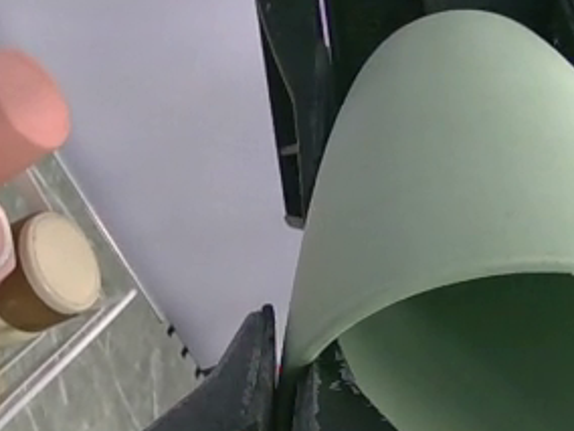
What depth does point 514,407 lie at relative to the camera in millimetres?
160

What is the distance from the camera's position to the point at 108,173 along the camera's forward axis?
0.839 metres

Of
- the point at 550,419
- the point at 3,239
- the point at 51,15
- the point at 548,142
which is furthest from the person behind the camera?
the point at 51,15

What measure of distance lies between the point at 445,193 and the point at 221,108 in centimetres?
69.4

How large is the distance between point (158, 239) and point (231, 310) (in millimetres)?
113

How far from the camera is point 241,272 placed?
866 millimetres

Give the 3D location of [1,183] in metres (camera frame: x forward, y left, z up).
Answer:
(0.455, 0.161, 0.018)

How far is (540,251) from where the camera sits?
101mm

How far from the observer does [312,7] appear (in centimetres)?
23.0

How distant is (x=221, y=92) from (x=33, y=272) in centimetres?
37.1

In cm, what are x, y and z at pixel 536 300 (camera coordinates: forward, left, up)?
(17.2, -5.5, -1.9)

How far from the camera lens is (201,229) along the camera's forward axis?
85.1cm

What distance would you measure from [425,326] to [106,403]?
563 mm

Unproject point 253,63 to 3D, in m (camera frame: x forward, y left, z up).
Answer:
(0.776, 0.031, 0.146)

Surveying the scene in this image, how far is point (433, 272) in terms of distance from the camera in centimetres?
10.3

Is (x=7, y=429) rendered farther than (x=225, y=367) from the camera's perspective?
Yes

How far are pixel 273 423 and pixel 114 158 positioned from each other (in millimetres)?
764

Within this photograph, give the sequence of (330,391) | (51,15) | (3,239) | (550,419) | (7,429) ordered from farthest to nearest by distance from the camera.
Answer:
(51,15), (7,429), (3,239), (550,419), (330,391)

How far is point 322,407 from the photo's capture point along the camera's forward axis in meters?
0.098

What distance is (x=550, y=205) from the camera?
109 mm

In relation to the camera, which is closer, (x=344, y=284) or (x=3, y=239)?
(x=344, y=284)

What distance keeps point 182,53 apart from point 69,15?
11.4 centimetres

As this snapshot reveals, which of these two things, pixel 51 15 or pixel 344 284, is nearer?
pixel 344 284
